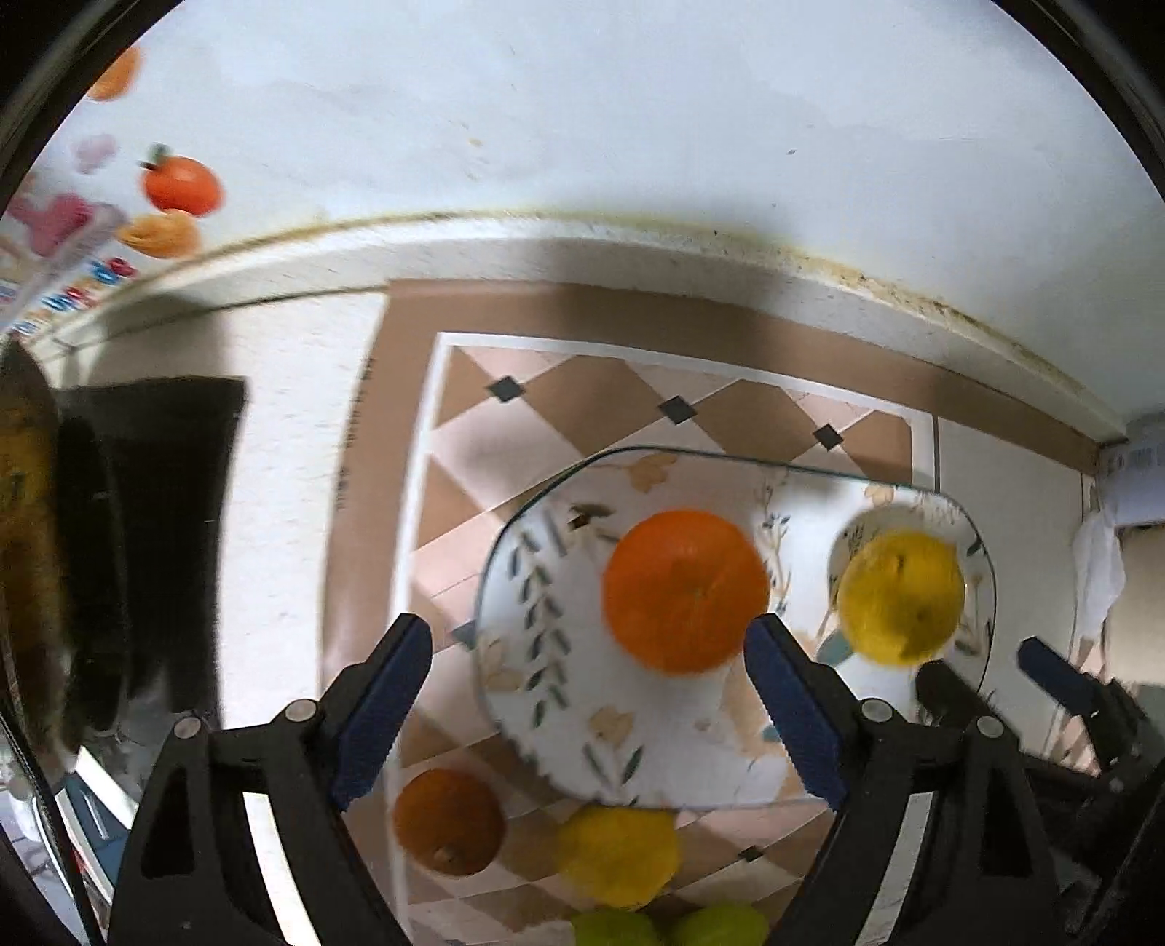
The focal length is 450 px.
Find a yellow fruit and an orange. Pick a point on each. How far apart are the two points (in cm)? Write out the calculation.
Yellow fruit: at (620, 855), depth ≈ 14.2 cm
Orange: at (685, 583), depth ≈ 14.8 cm
Difference across the image ≈ 12.2 cm
Depth difference = 14.8 − 14.2 = 0.6 cm
Total distance = √(difference across the image² + depth difference²) = √(12.2² + 0.6²) = 12.2 cm
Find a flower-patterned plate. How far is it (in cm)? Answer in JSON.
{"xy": [612, 730], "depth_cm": 18.7}
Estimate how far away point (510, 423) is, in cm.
21.1
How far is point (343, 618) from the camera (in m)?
0.20
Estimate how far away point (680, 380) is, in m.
0.21
